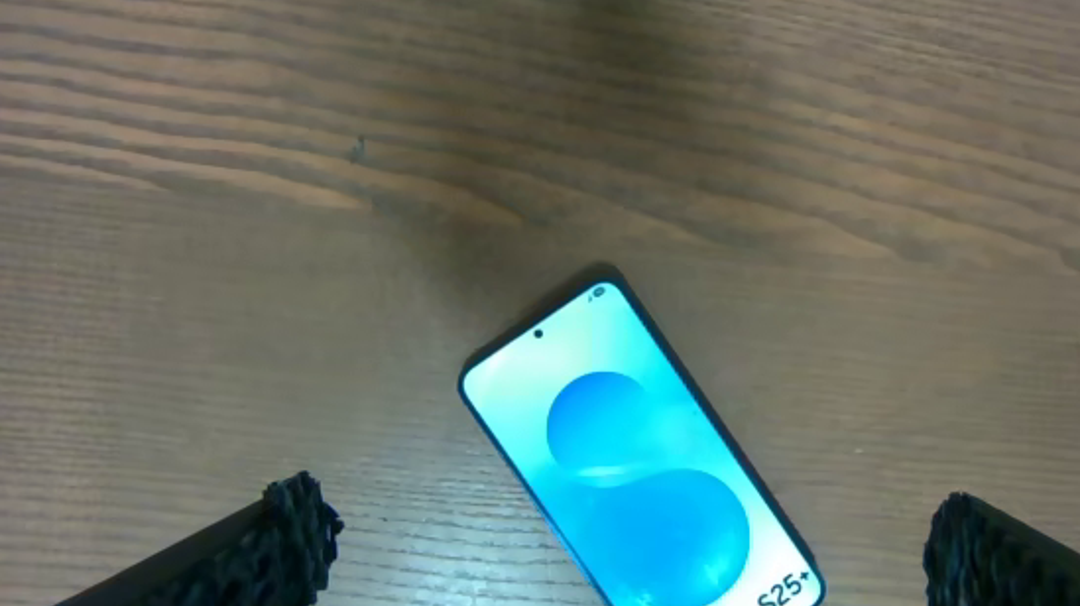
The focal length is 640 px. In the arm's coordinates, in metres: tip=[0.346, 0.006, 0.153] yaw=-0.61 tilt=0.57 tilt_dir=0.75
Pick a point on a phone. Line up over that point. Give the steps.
Phone: at (587, 402)
Going straight down, the gripper lands at: (571, 432)
Gap right in the picture ≈ 0.006 m
Gap up in the picture ≈ 0.011 m
Picture right, in the arm's axes = (cos(yaw), sin(yaw)) = (cos(-0.61), sin(-0.61)) = (0.820, -0.573)
Picture up, in the arm's axes = (-sin(yaw), cos(yaw)) = (0.573, 0.820)
Move = gap right · picture right + gap up · picture up = 0.006 · (0.820, -0.573) + 0.011 · (0.573, 0.820) = (0.011, 0.006) m
Goal = tip + move = (0.346, 0.006) + (0.011, 0.006) = (0.357, 0.012) m
Length of the move = √(0.011² + 0.006²) = 0.013 m
Lined up before moving (within 0.02 m)? 0.013 < 0.02, so yes
